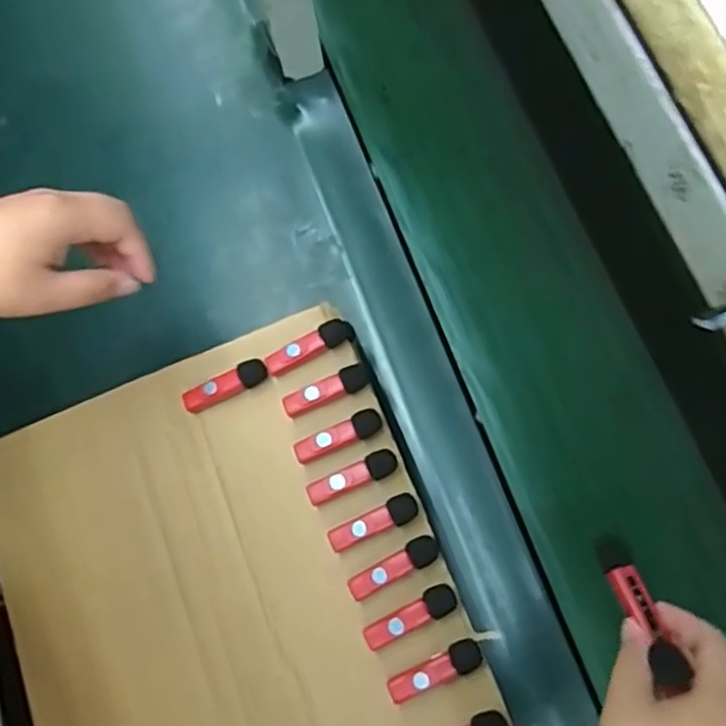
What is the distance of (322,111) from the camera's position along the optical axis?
62.4 cm

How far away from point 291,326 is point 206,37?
1.136 ft

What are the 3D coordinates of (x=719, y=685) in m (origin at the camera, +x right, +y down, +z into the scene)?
(0.181, 0.163, 0.350)

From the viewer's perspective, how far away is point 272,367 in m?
0.508

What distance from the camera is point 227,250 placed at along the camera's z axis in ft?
2.036

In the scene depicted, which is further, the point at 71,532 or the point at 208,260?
the point at 208,260

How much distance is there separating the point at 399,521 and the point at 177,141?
431 mm

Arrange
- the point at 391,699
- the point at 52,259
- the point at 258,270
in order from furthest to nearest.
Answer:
the point at 258,270 → the point at 391,699 → the point at 52,259

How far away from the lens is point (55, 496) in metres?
0.538

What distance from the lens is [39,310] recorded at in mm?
399

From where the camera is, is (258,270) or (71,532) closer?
(71,532)

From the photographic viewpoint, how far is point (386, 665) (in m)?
0.460

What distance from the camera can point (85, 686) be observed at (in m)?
0.526

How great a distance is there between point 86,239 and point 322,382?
0.186 metres

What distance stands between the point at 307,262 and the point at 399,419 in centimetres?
16.0

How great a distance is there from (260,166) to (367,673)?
438mm

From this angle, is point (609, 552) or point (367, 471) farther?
point (367, 471)

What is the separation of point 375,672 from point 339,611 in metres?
0.045

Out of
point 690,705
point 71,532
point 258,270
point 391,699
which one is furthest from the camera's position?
point 258,270

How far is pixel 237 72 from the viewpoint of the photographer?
2.153 feet

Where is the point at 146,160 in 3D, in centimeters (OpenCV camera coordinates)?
(-21.2, -19.9, 66.5)

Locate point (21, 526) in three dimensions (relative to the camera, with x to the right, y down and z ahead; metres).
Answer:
(-0.262, 0.124, 0.538)

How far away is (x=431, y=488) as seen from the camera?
1.863 ft
